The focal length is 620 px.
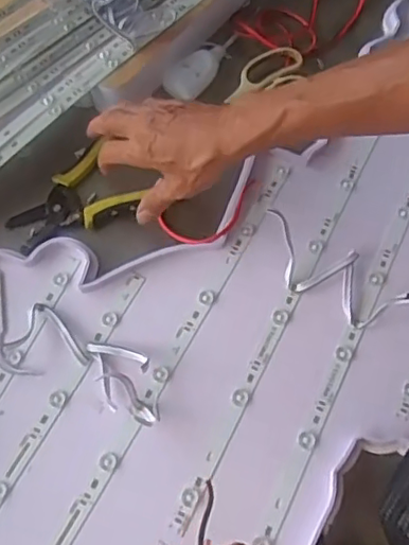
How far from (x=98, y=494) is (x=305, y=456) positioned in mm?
164

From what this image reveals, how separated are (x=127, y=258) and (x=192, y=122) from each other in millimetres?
159

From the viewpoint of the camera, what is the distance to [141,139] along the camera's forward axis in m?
0.514

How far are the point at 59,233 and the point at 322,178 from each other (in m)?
0.267

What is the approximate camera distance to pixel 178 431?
529mm

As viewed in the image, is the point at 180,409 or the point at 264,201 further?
the point at 264,201

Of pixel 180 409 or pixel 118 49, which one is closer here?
pixel 180 409

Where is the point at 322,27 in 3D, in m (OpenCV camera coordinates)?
(0.152, -0.314, 0.759)

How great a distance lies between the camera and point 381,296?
578 millimetres

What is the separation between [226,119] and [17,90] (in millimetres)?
246

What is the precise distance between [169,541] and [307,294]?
0.738ft

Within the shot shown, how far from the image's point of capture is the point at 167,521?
1.663 feet

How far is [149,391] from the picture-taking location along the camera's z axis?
21.36 inches

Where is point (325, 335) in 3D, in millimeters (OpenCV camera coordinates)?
(105, 52, 560)

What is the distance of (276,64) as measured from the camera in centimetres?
67.8

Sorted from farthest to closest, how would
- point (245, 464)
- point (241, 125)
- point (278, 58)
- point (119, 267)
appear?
point (278, 58) → point (119, 267) → point (245, 464) → point (241, 125)

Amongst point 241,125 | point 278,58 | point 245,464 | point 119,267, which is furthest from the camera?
point 278,58

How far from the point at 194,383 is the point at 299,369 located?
0.090 m

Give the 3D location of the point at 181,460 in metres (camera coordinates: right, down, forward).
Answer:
(-0.018, 0.144, 0.522)

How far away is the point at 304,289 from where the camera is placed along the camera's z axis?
57.3 centimetres

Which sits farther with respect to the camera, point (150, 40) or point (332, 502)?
point (150, 40)

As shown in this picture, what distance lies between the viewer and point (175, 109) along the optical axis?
1.712ft

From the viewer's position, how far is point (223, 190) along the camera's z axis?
1.995ft
